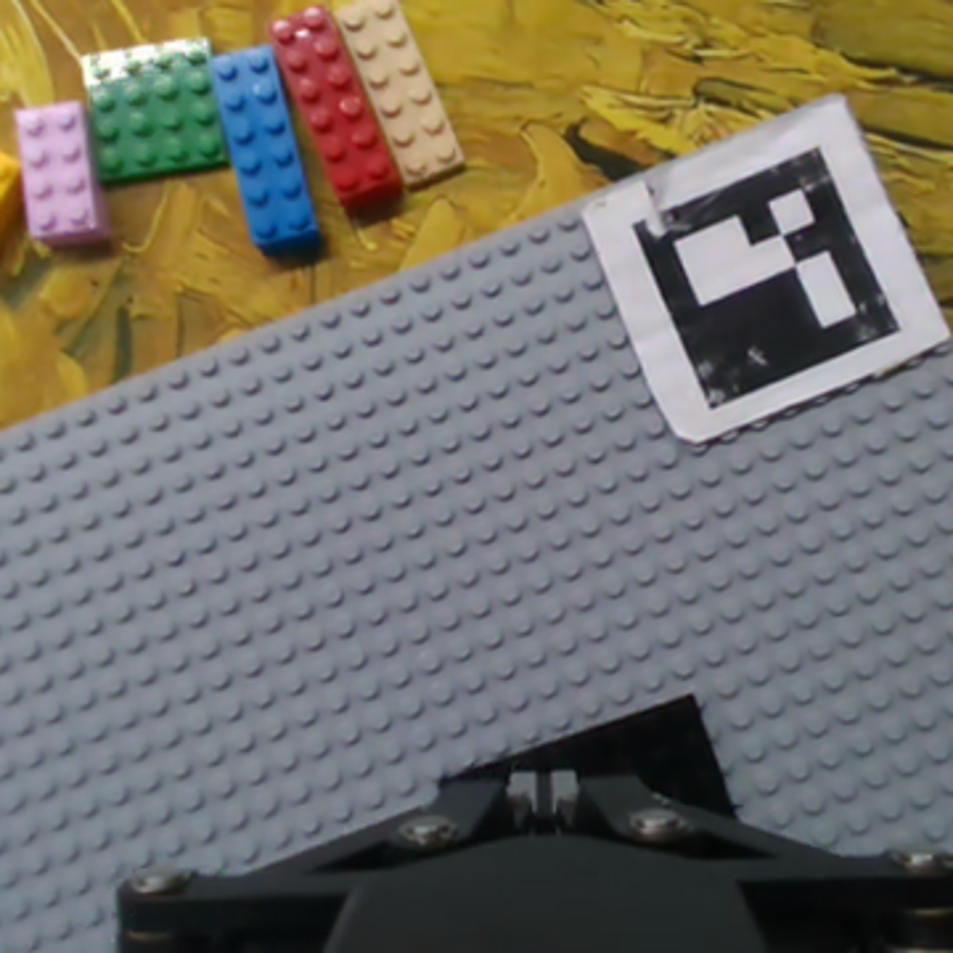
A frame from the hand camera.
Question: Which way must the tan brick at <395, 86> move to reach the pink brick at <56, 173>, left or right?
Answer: Left.

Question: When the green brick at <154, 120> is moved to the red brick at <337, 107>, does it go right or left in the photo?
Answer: Right.

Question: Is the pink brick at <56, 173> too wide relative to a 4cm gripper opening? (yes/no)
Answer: No.

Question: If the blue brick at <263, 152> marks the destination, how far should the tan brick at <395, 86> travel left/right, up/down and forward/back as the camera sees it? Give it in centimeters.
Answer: Left: 3.1cm; down: 1.8cm; back: 0.7cm.

